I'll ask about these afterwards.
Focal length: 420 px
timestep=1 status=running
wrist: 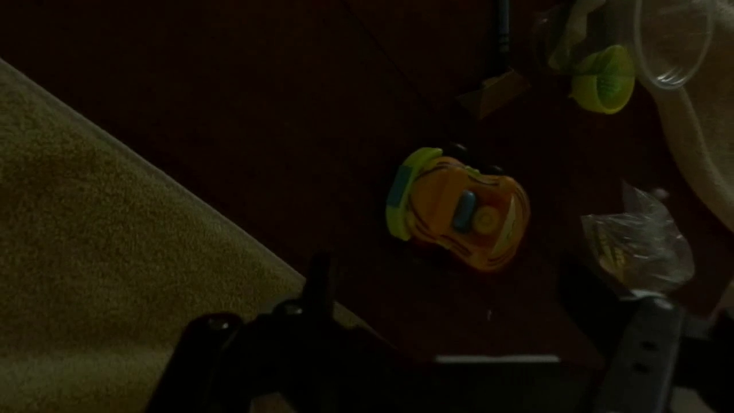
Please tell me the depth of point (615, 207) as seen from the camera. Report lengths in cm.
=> About 47.8 centimetres.
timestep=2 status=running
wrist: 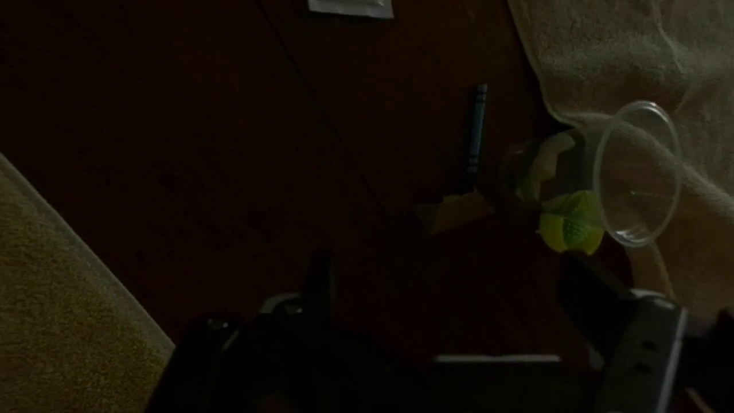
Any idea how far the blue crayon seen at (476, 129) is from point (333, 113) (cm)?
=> Close to 12.6 centimetres.
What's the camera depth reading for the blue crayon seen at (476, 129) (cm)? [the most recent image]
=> It's 34.9 centimetres away.
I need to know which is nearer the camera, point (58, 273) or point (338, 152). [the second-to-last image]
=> It's point (58, 273).
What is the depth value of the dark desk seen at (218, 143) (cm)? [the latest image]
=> 26.4 centimetres, roughly.
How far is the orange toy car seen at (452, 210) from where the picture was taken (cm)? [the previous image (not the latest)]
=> The depth is 28.8 centimetres.
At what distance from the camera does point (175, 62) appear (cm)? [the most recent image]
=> It's roughly 24.9 centimetres from the lens.
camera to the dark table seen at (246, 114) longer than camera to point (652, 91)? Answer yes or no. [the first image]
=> No.
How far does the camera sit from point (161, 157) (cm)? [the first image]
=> Estimated at 25.3 centimetres.
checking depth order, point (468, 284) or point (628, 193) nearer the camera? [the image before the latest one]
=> It's point (468, 284).
